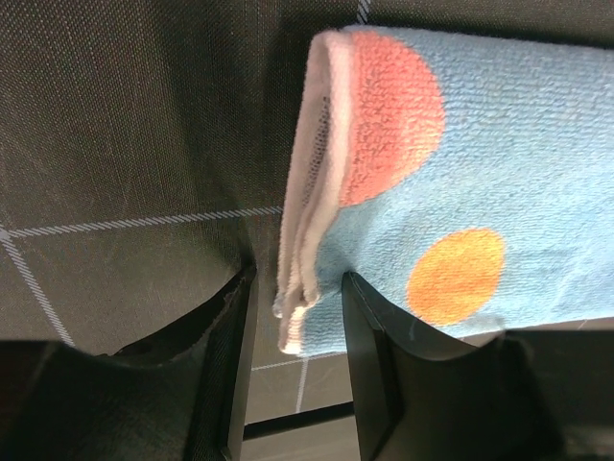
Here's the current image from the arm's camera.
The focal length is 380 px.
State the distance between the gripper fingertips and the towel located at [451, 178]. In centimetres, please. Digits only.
6.7
